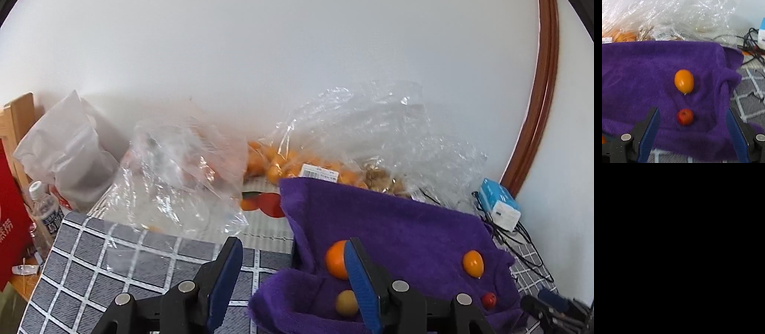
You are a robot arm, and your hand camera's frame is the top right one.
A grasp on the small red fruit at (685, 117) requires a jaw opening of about 2 centimeters.
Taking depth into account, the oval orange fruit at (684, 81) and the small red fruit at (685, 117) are 6 centimeters apart.
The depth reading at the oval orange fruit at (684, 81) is 21 centimeters.
